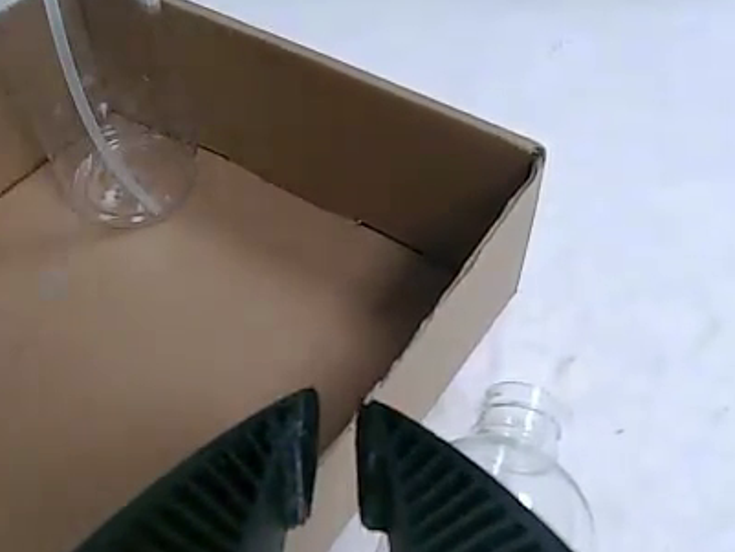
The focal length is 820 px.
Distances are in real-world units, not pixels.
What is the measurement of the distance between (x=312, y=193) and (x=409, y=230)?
0.039 meters

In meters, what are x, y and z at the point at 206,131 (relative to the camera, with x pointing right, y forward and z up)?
(-0.056, 0.291, 0.050)

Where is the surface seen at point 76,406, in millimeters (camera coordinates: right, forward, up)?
(-83, 235, -37)

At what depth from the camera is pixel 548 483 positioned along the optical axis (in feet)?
0.698

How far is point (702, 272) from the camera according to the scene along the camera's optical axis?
0.889 ft

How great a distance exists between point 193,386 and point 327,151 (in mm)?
83

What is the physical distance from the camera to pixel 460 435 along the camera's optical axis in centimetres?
22.5

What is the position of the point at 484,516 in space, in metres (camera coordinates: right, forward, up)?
(0.015, 0.106, -0.031)

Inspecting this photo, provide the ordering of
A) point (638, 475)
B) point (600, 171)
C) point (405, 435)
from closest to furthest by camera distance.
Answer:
point (405, 435) < point (638, 475) < point (600, 171)

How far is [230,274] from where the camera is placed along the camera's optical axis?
0.266 metres

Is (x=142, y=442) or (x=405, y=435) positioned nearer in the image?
(x=405, y=435)

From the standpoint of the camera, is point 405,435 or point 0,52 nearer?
point 405,435

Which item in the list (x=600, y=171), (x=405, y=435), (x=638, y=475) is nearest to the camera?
(x=405, y=435)

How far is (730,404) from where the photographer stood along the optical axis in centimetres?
23.4

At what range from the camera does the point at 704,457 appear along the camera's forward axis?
222 millimetres

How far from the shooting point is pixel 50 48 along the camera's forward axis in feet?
0.771

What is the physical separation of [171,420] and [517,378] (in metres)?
0.100

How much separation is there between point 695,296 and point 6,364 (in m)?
0.212

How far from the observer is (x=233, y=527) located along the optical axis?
4.19 inches

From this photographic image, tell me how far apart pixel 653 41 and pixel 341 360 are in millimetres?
222

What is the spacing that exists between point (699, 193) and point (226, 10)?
0.221 m

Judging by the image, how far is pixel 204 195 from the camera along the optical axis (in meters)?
0.289
